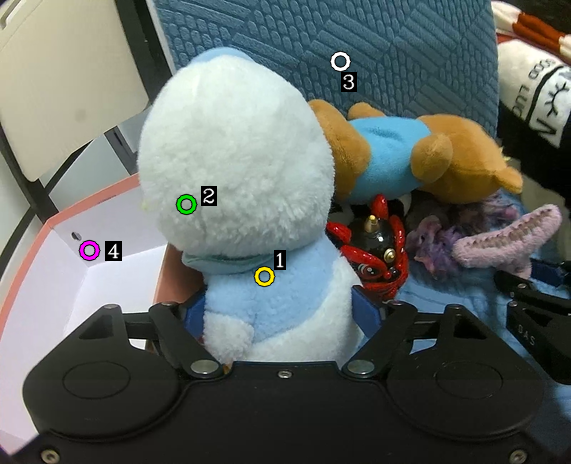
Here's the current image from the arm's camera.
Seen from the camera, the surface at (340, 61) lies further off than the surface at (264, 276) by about 3.6 inches.
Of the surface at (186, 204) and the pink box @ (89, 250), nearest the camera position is the surface at (186, 204).
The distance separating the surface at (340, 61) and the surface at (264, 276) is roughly 8.3 inches.
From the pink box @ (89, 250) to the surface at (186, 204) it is 15.0 inches.
